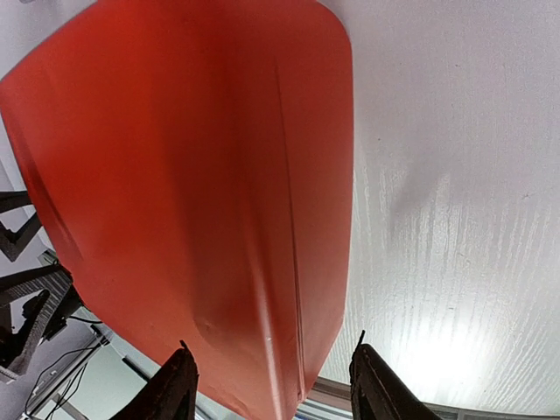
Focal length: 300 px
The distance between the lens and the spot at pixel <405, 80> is 8 centimeters.
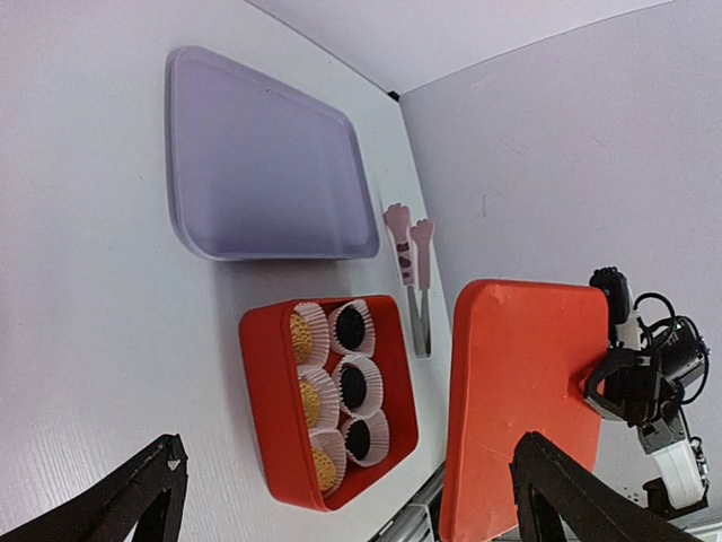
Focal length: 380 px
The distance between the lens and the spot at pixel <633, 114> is 55 centimeters.
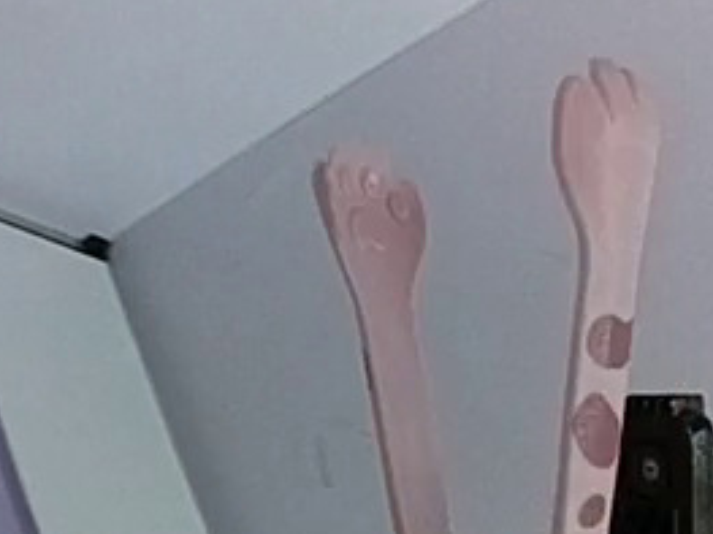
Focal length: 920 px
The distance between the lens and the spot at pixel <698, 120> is 75 centimeters.
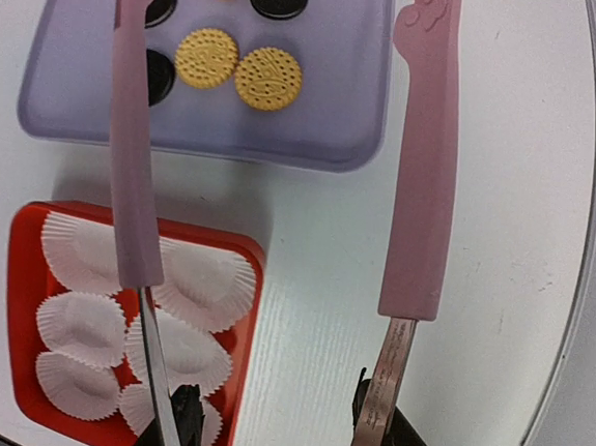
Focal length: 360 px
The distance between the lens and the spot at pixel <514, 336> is 28 centimeters.
